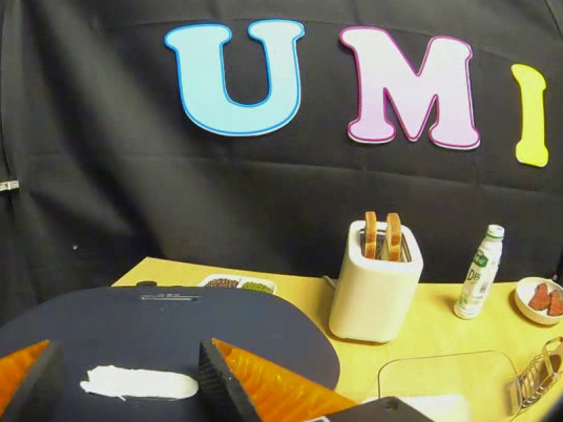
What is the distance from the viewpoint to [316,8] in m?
0.669

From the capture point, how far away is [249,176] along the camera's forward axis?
786mm

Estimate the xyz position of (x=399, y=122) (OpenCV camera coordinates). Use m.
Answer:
(0.299, -0.220, 0.743)

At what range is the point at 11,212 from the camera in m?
0.713

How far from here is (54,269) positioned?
0.821 meters

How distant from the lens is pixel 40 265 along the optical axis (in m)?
0.794

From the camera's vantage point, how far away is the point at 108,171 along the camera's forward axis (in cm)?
75.3

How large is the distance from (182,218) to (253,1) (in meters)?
0.635

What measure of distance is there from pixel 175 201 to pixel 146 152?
15.2 cm

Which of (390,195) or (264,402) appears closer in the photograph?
(264,402)

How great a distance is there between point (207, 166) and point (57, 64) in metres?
0.516

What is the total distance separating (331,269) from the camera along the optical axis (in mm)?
853

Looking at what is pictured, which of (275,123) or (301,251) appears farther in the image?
(301,251)

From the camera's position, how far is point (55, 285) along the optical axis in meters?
0.825

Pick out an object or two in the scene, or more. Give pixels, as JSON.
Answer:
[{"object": "rice cooker", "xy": [157, 391]}]

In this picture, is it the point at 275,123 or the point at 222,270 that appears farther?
the point at 222,270

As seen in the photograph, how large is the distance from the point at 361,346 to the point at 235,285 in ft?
1.130

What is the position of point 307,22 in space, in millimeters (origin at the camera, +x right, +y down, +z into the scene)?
(110, -480, 680)
